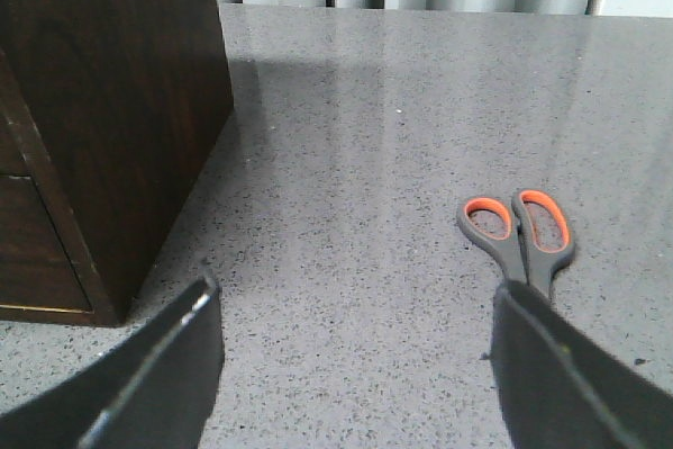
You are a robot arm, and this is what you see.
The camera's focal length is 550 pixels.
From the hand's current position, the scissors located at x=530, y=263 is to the right.
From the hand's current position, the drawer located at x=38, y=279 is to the left.
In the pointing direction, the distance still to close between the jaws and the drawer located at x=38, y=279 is 165 millimetres.
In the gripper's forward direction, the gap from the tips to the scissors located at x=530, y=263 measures 211 millimetres.
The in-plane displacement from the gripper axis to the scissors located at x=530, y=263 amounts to 110 millimetres right and 112 millimetres down.
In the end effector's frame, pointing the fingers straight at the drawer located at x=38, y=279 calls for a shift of 175 millimetres left and 92 millimetres down.
